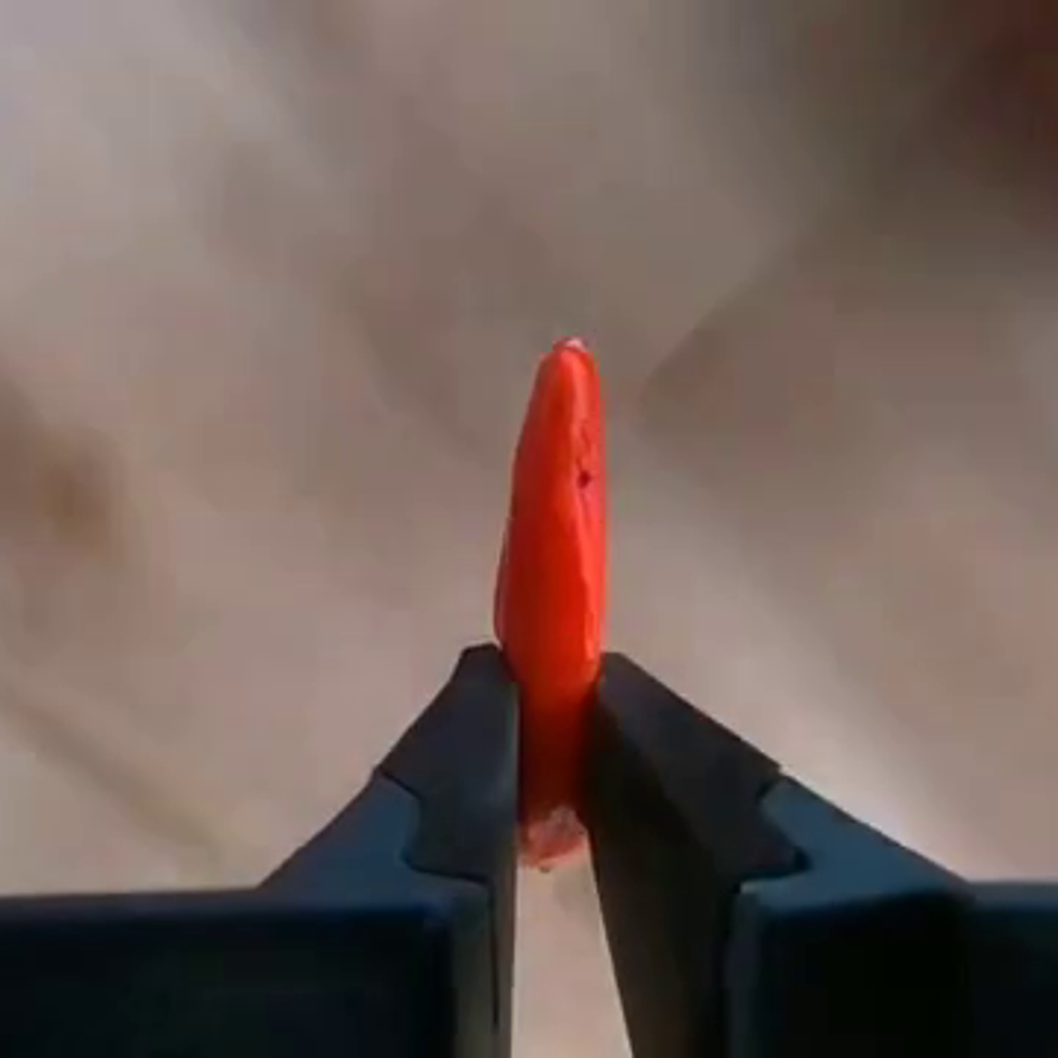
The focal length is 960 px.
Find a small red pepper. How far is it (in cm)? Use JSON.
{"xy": [551, 574], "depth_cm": 9.6}
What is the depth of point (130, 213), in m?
0.129
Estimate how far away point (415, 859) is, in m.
0.062
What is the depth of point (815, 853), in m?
0.063
